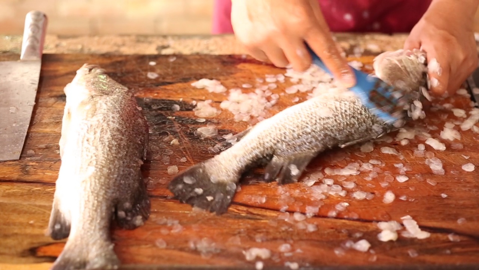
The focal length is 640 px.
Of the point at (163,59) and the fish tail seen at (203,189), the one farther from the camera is the point at (163,59).
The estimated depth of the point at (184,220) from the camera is 78.4 cm.
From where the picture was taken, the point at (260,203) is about 80.7 cm away.
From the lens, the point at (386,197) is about 81.8 cm away.
